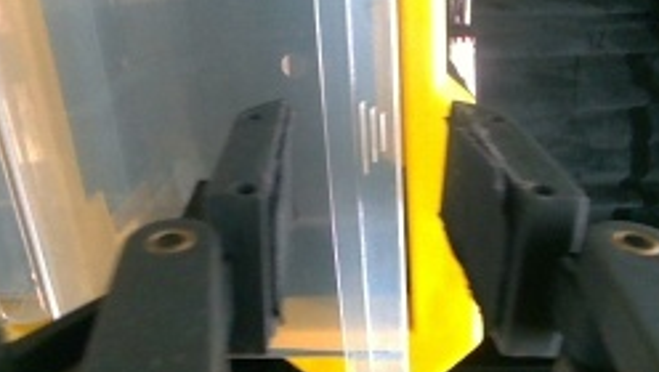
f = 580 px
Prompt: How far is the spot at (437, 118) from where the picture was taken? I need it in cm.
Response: Roughly 10 centimeters from the viewpoint.

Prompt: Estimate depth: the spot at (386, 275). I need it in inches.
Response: It's about 4 inches away.

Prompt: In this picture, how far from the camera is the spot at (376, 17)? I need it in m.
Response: About 0.09 meters from the camera.

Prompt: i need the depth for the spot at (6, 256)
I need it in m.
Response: Its depth is about 0.14 meters.

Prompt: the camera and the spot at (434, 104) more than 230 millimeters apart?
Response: no

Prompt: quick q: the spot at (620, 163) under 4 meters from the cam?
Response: yes

